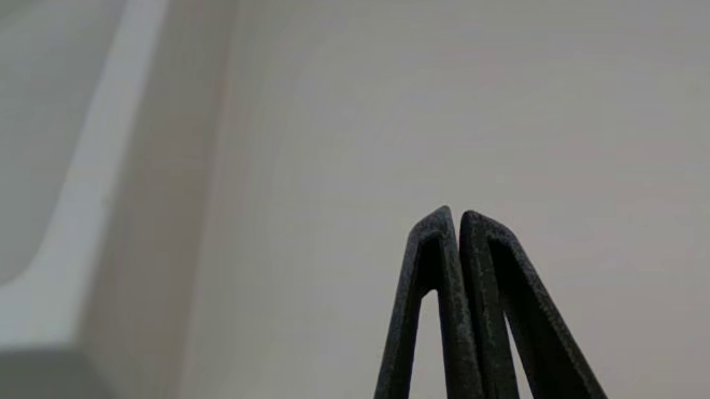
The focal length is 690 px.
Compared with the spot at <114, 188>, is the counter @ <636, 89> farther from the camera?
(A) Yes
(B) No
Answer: A
